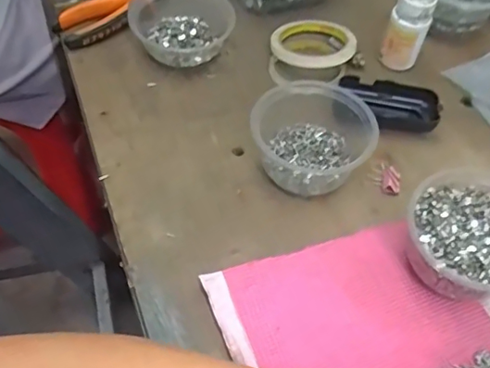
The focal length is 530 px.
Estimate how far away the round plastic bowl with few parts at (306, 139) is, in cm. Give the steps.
Edge pixels: (250, 132), (379, 132)
Actual span ≈ 12.7 cm
Apparent span = 379 − 250 = 129 px
Depth = focal length × actual span / apparent span = 530 × 12.7 / 129 = 52.2 cm
